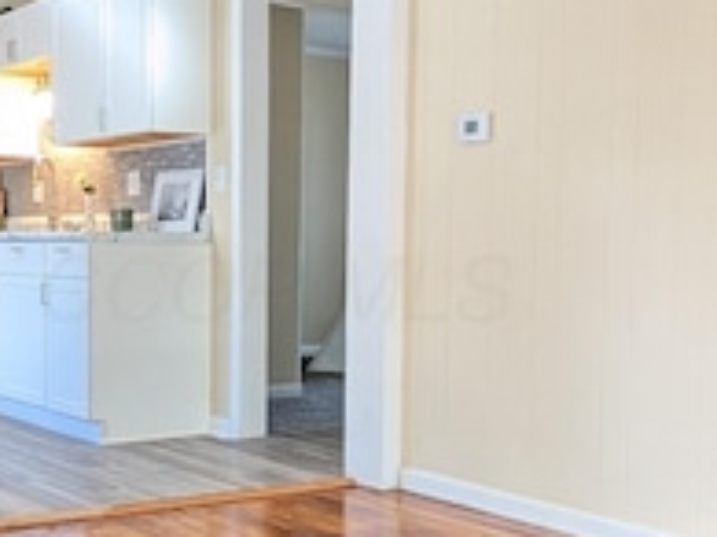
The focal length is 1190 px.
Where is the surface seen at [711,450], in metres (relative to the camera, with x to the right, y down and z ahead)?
(1.00, 0.52, 3.45)

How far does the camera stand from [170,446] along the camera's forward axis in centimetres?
523

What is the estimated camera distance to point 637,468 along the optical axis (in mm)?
3644

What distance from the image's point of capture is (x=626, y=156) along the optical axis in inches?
145

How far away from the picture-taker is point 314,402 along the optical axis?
661 cm

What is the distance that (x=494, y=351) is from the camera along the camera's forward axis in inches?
162

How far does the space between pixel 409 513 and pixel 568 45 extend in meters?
1.65

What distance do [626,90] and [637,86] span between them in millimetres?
42

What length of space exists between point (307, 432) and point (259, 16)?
1.97m

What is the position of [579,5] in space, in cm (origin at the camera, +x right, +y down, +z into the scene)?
(69, -83, 383)

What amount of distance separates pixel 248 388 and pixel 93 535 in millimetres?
1847

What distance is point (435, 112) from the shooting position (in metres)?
4.36

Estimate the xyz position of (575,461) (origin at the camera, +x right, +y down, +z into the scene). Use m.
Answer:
(0.68, 0.62, 3.83)

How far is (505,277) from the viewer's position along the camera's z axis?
13.4 feet

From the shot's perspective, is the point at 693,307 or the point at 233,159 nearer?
the point at 693,307

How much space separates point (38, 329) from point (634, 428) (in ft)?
10.1

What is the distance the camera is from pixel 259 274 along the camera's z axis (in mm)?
5461

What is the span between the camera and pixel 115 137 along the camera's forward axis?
598 cm

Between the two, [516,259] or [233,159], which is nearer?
[516,259]

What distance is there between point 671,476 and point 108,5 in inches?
145
